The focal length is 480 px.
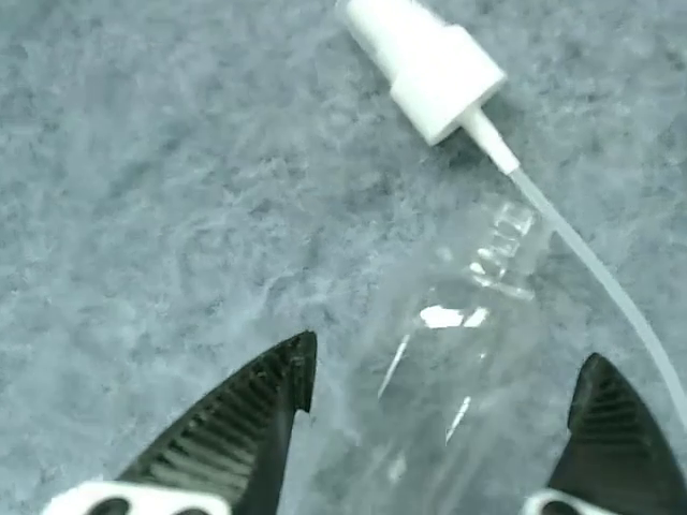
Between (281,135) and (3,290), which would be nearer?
(281,135)

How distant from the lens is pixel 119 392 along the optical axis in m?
0.173

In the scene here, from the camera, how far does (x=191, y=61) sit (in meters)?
0.141

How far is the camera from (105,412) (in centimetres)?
17.7

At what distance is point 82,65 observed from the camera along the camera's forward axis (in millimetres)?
150

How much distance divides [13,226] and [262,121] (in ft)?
0.334

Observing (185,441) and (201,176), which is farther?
(201,176)

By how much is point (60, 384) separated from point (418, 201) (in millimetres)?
149

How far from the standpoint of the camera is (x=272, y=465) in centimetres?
9.2

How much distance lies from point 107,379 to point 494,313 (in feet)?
0.445

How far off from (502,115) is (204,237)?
94mm

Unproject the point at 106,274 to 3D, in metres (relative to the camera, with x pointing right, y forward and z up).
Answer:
(-0.084, 0.163, -0.005)

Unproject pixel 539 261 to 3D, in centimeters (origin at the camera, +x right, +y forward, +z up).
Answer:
(4.9, 12.9, -0.1)

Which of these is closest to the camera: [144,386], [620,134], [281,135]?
[620,134]

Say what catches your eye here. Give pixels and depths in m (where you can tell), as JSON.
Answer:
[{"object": "grey carpet", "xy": [128, 161], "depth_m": 0.153}, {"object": "clear bottle", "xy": [455, 310]}]

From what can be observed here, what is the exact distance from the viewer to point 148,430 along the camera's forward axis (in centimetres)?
17.4

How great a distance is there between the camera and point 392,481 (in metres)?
0.155

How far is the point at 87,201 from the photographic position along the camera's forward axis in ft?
0.523
